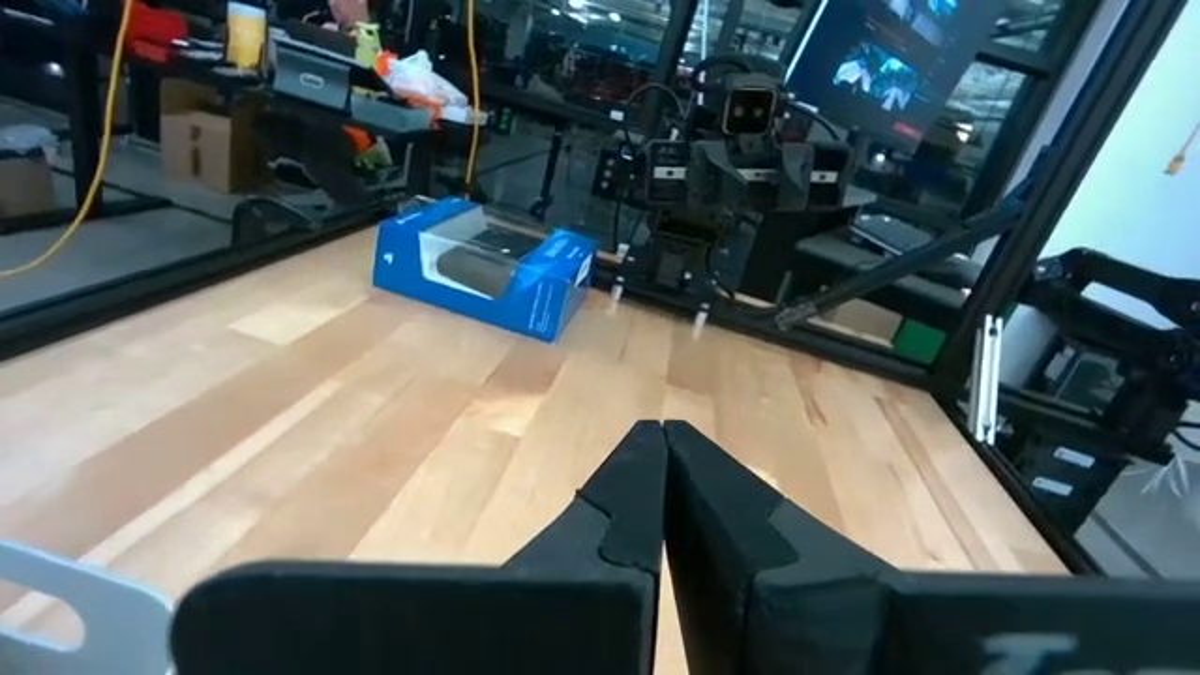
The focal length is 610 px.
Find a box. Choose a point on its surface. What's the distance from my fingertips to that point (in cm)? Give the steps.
Where the fingertips would meet: at (661, 449), depth ≈ 11.0 cm
Box: at (27, 177), depth ≈ 231.0 cm
Forward = object depth − fingertip depth = 231.0 − 11.0 = 220.0 cm
Right of the fingertips ≈ -223.3 cm
Down from the fingertips ≈ -65.9 cm
Straight-line distance = √(forward² + right² + down²) = √(220.0² + (-223.3)² + (-65.9)²) = 320.3 cm
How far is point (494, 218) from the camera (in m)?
0.712
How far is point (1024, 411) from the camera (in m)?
0.729
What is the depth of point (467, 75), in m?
2.743
